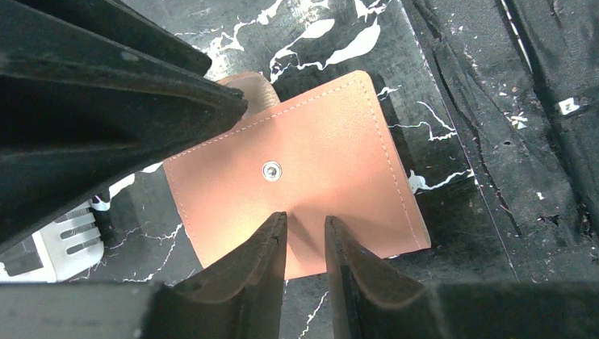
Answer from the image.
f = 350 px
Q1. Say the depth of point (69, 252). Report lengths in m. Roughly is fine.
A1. Depth: 0.20 m.

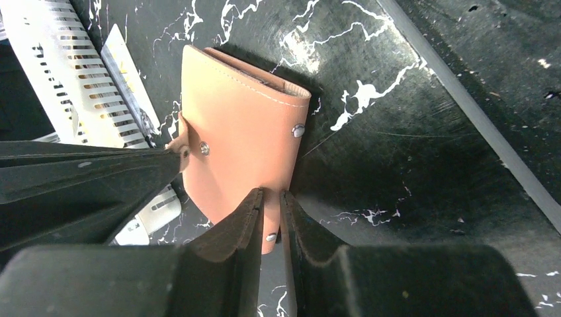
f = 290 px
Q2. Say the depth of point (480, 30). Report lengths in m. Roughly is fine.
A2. Depth: 0.09 m.

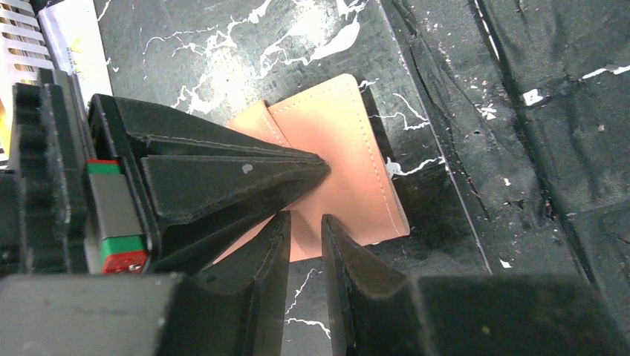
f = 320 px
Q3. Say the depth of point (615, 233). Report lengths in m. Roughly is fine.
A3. Depth: 0.13 m.

